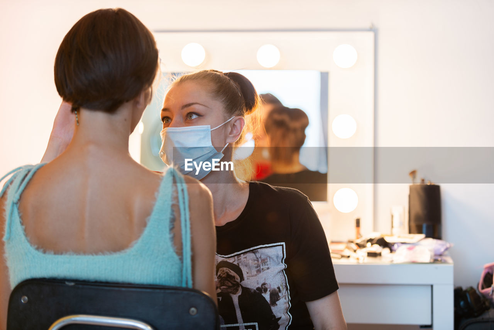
Question: I'm trying to figure out if the blue surgical face mask at pixel (x=189, y=148) or the cosmetic product at pixel (x=398, y=221) is closer to the camera. Which? Reply in plain English.
Answer: The blue surgical face mask is closest.

Question: Tell me how far into the scene the point at (x=220, y=96) sits, measured from the camera. (Unit: m) A rough figure will do. Reply in plain English.
Answer: Roughly 1.5 m from the viewpoint.

Question: Which lies at a shorter distance from the camera: the point at (x=181, y=39) or the point at (x=186, y=106)? Reply in plain English.
Answer: The point at (x=186, y=106) is closer to the camera.

Question: Please compute the straight-line distance between the blue surgical face mask at pixel (x=189, y=148) and the cosmetic product at pixel (x=398, y=221). (Unit: m) A rough figure will do. Reply in plain English.
Answer: Just about 0.9 m.

Question: How far away does the black cylindrical container at pixel (x=425, y=210) sit from the point where this was shot, in m? A rough figure will do. Reply in plain English.
Answer: Its depth is about 2.0 m.

